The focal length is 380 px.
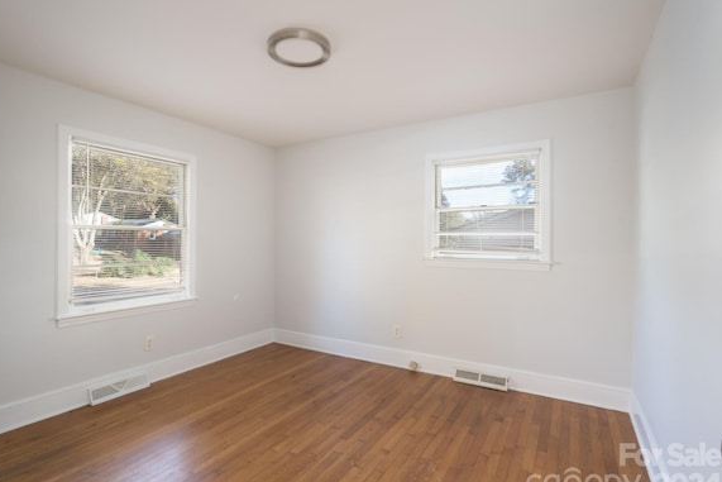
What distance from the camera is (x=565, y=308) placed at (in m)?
3.26

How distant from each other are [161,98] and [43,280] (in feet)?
5.59

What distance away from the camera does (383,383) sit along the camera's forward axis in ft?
11.6

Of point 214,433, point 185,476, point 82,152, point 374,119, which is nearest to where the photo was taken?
point 185,476

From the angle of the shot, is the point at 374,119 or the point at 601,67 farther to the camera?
the point at 374,119

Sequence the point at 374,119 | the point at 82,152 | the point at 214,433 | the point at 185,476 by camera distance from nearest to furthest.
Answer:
the point at 185,476 → the point at 214,433 → the point at 82,152 → the point at 374,119

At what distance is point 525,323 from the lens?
3.41 metres

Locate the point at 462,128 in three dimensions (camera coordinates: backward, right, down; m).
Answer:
(-3.69, 0.96, -1.07)

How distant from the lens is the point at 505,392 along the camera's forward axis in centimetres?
336

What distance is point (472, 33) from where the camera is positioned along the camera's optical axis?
7.47ft

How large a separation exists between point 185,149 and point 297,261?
1.79m

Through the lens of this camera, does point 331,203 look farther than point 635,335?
Yes

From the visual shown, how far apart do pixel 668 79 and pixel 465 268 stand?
2069 mm

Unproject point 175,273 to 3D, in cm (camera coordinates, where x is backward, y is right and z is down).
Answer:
(-376, -188, 33)

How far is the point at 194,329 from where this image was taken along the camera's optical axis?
3827 mm

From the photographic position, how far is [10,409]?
8.29ft

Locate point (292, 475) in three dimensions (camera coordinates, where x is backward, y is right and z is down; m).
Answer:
(-2.15, -0.39, 1.34)

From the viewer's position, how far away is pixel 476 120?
3624 mm

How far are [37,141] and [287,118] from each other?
6.54 feet

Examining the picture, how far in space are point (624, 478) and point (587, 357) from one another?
1.11m

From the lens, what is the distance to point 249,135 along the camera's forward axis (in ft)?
14.1

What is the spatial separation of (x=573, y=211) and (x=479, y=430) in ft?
6.26

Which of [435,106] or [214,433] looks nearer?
[214,433]
